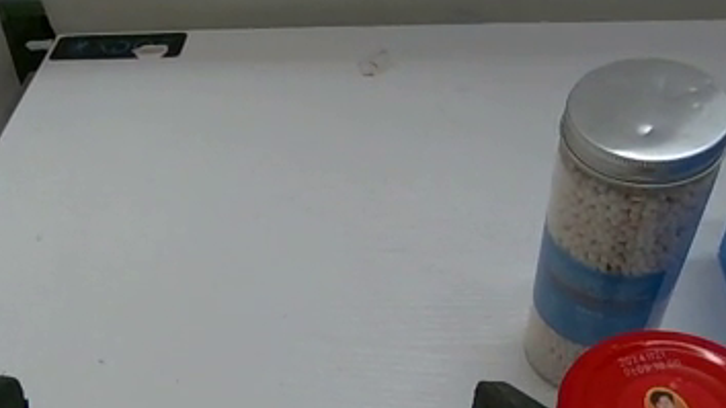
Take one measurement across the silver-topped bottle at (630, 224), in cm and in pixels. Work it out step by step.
True span ≈ 5.5 cm
Endpoints: (548, 211), (694, 235)
Span in pixels = √((694 - 548)² + (235 - 211)²) = 148 px
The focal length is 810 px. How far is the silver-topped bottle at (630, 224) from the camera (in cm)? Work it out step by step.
Distance from the camera = focal length × true span / span in pixels = 810 × 5.5 / 148 = 30.1 cm
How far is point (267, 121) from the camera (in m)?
0.562
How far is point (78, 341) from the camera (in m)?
0.455
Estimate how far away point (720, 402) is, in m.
0.232
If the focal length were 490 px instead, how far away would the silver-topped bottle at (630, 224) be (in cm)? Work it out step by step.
Distance from the camera = focal length × true span / span in pixels = 490 × 5.5 / 148 = 18.2 cm
